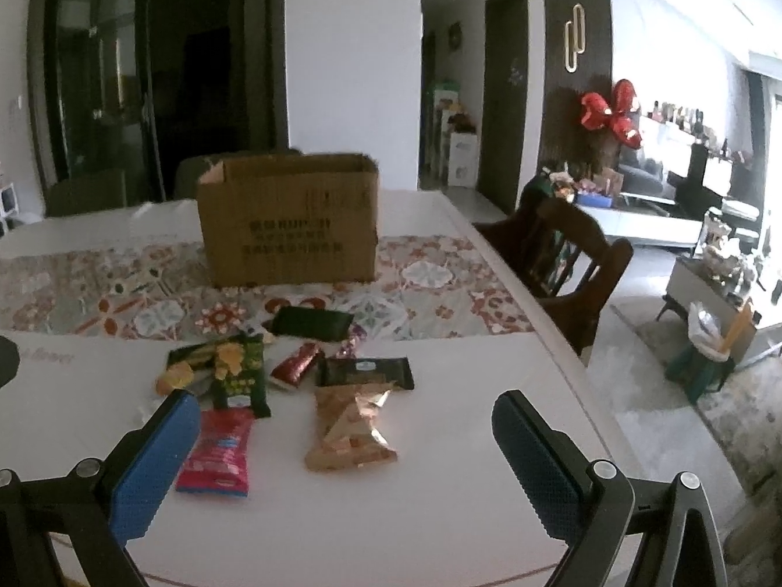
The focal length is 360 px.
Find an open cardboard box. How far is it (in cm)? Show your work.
Position in the image: (289, 222)
Edge pixels: (200, 221), (378, 214)
Apparent size = sqrt((378 - 200)^2 + (221 - 214)^2) = 178 px
True size: about 22.9 cm
Distance = focal length * true size / apparent size = 360 * 22.9 / 178 = 46.3 cm
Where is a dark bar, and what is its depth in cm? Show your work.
Position in the image: (365, 372)
Edge pixels: (317, 373), (412, 373)
Apparent size = 412 - 317 = 95 px
True size: about 8.9 cm
Distance = focal length * true size / apparent size = 360 * 8.9 / 95 = 33.7 cm
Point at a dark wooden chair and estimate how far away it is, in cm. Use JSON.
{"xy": [568, 257], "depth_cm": 61.4}
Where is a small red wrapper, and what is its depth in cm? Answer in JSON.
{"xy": [296, 366], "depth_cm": 32.6}
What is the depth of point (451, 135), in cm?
337.4
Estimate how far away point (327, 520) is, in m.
0.211
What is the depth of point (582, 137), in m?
2.158
